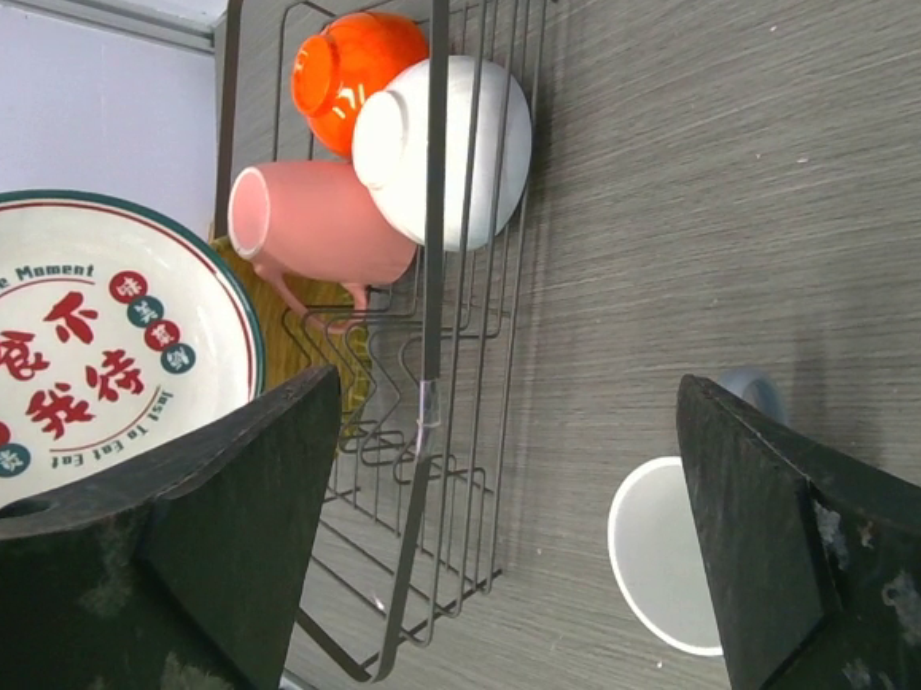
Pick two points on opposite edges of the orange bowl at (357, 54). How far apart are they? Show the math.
Physical size ~ 9.0 cm
Edge pixels: (309, 122), (392, 15)
Size in the image = sqrt((392 - 309)**2 + (122 - 15)**2) = 135 px
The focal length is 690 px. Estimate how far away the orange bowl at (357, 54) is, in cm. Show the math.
Depth = focal length * physical size / size in the image = 690 * 9.0 / 135 = 46.0 cm
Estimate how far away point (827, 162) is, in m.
0.295
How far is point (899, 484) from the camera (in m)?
0.087
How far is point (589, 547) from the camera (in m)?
0.389
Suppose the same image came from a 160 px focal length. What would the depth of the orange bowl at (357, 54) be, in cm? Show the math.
Depth = focal length * physical size / size in the image = 160 * 9.0 / 135 = 10.7 cm
